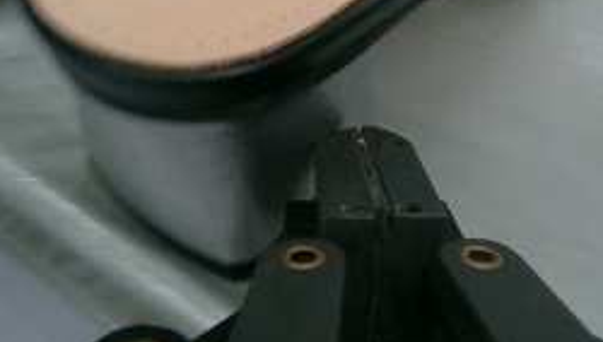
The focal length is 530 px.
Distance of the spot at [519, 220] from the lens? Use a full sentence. The camera depth at the spot at [519, 220] is 31.8 centimeters.
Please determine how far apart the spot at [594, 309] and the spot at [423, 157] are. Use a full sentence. Taking depth into account, the spot at [594, 309] and the spot at [423, 157] are 13.0 centimeters apart.
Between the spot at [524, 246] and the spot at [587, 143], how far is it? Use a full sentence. Going straight from the spot at [587, 143] to the spot at [524, 246] covers 9.5 centimeters.
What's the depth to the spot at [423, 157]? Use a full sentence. The photo places the spot at [423, 157] at a depth of 34.2 centimeters.
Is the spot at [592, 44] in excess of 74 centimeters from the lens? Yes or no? no
